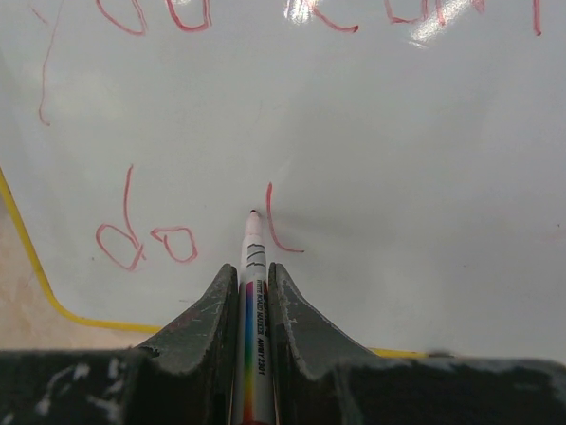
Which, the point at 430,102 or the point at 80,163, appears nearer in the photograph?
the point at 430,102

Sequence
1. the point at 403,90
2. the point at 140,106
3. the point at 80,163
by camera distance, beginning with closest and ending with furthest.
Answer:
1. the point at 403,90
2. the point at 140,106
3. the point at 80,163

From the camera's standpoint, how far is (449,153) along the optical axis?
0.175 metres

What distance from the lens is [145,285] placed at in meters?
0.247

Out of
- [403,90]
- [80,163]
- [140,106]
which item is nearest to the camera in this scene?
[403,90]

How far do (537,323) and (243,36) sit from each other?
19.6cm

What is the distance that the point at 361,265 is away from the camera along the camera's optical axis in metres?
0.211

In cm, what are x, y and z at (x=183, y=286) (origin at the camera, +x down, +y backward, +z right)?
(4.4, -24.2, -5.9)

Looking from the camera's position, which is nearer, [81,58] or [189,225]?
[81,58]

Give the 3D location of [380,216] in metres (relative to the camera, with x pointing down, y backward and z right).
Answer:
(0.002, -0.196, 0.046)

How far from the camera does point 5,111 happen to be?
0.204 metres

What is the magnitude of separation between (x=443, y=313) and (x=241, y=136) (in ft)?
0.452

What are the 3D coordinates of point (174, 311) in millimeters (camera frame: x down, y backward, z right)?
(62, -253, -68)

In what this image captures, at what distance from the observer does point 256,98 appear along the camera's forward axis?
17.9cm

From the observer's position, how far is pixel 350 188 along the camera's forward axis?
0.629 feet

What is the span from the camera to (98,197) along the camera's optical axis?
22.1 centimetres

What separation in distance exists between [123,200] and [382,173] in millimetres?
136

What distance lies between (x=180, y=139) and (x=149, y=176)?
2.9 cm

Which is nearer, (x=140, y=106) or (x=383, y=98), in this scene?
(x=383, y=98)

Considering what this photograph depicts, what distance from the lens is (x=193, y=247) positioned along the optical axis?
0.226 meters

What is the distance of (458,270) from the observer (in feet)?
0.662

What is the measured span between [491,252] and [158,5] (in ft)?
0.603

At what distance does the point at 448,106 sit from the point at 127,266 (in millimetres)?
191
